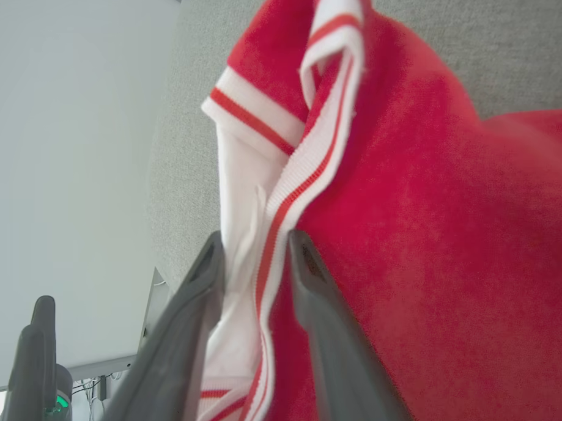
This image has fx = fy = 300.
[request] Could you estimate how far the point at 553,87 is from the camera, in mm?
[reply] 101mm from the camera.
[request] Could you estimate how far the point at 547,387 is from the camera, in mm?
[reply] 95mm from the camera.
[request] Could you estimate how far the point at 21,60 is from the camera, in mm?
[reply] 457mm from the camera.
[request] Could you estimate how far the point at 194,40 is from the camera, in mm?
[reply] 354mm from the camera.
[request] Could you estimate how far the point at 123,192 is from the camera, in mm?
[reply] 595mm from the camera.
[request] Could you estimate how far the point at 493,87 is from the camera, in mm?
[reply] 115mm from the camera.
